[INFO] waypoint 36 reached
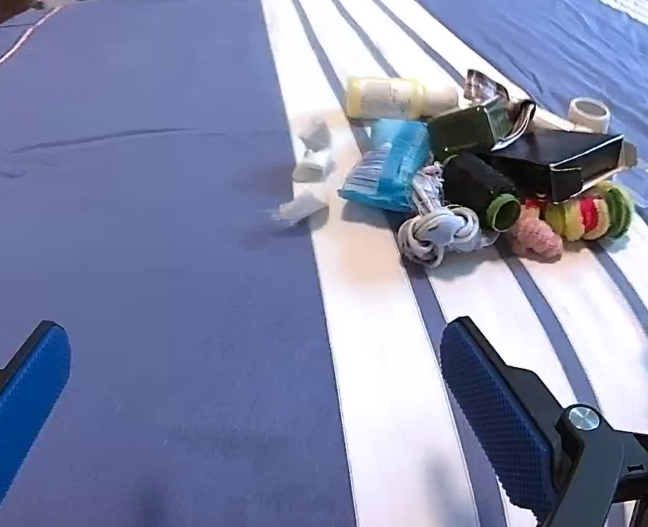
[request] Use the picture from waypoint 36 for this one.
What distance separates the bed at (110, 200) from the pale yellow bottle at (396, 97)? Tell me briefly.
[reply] Roughly 20.5 centimeters in a straight line.
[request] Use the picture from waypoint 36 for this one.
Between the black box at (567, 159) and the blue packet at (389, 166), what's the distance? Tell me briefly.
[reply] That's roughly 9.9 centimeters.
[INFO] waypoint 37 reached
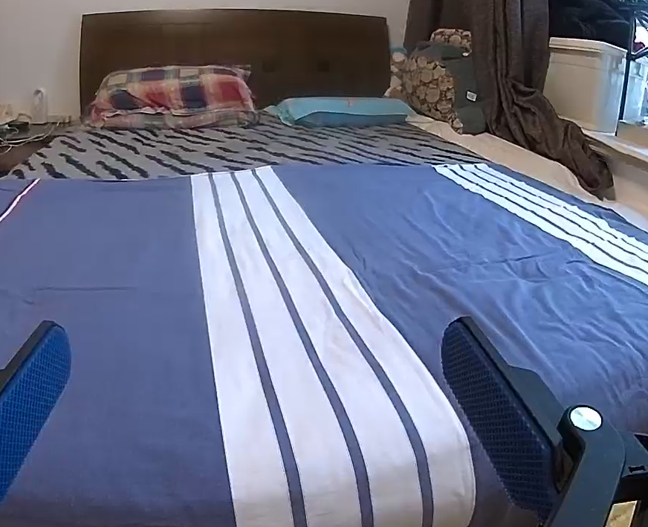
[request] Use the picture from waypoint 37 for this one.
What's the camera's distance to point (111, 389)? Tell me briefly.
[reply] The camera is 38.5 centimeters from point (111, 389).
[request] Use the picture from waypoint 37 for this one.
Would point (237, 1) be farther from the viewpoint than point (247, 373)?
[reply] yep
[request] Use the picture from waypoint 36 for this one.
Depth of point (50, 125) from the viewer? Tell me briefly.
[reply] The camera is 33.5 centimeters from point (50, 125).
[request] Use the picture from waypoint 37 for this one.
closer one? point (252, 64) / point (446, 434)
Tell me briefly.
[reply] Going with point (446, 434).
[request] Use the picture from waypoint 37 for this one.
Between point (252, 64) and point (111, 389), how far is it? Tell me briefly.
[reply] Approximately 186.4 centimeters.
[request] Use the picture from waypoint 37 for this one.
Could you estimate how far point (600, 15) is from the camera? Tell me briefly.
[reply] About 134.6 centimeters from the camera.
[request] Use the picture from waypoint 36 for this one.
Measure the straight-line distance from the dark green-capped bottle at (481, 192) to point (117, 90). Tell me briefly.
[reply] Roughly 33.8 centimeters.
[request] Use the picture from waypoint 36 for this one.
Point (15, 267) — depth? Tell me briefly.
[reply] About 22.3 centimeters from the camera.
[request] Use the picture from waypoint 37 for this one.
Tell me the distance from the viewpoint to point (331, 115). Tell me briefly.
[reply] Depth: 173.2 centimeters.
